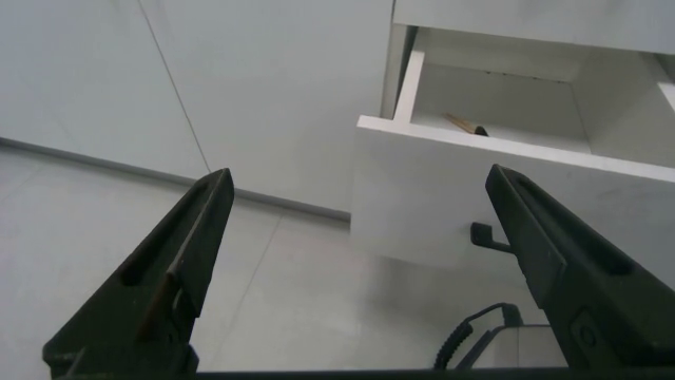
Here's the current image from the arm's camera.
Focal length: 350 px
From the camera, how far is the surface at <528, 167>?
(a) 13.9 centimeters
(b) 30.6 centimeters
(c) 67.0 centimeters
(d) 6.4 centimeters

(b) 30.6 centimeters

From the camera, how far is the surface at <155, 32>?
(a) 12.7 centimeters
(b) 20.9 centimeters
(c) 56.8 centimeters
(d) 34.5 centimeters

(c) 56.8 centimeters

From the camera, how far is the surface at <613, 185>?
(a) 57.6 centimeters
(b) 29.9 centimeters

(b) 29.9 centimeters

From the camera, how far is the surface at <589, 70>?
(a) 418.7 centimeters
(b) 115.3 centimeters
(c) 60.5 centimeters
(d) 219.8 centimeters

(c) 60.5 centimeters

